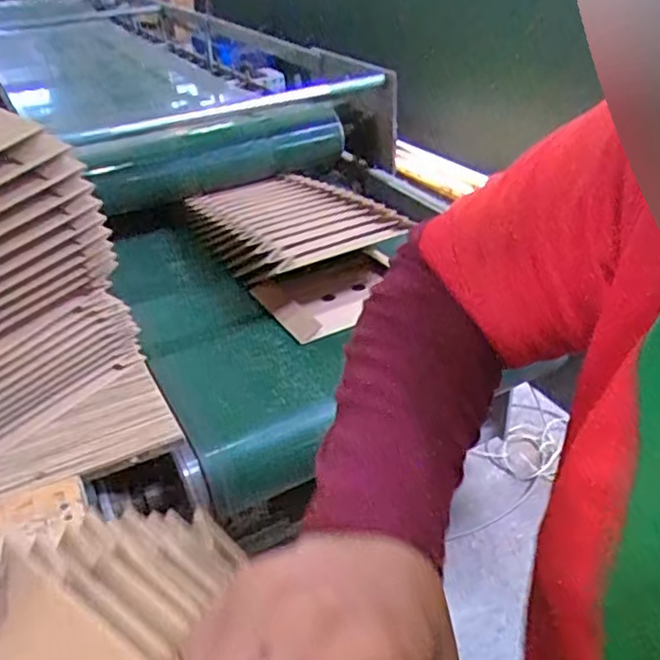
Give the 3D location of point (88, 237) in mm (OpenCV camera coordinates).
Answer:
(-327, -126, 854)

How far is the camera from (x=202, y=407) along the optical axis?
0.972m

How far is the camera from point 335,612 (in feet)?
0.701

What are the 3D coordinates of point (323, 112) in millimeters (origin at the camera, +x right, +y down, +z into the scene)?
(-19, -605, 1759)

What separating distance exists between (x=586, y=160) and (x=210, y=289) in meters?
1.073

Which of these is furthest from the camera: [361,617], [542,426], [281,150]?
[281,150]

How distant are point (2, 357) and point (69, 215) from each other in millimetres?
203

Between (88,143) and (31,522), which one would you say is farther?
(88,143)

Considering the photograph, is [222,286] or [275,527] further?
[222,286]

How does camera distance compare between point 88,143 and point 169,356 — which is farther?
point 88,143

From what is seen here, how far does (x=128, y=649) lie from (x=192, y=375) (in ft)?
2.697

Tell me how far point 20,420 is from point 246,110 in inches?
38.08

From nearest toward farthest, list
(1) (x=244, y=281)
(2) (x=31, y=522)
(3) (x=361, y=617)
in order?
1. (3) (x=361, y=617)
2. (2) (x=31, y=522)
3. (1) (x=244, y=281)

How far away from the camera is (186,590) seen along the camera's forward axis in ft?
0.902

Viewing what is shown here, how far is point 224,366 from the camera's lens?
109.6 cm

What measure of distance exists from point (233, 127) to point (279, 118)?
0.488 ft

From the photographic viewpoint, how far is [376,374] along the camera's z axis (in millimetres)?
323

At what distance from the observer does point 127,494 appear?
864 millimetres

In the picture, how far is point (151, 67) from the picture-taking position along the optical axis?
8.646 ft

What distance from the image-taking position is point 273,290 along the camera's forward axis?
3.903 feet

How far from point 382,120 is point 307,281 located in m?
1.008

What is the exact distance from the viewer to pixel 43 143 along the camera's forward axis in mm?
739

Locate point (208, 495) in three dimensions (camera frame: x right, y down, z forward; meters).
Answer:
(-0.180, 0.244, 0.935)
